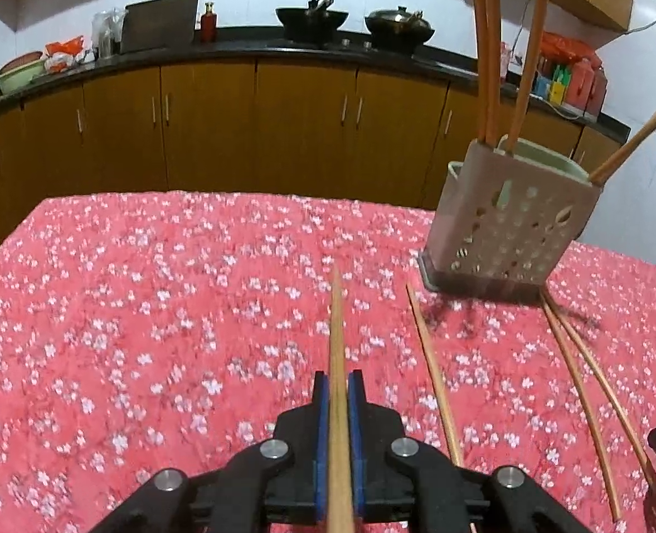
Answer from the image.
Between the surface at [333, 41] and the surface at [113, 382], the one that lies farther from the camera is the surface at [333, 41].
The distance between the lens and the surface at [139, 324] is 229 mm.
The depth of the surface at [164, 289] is 261 mm.
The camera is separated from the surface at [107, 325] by 223 mm.
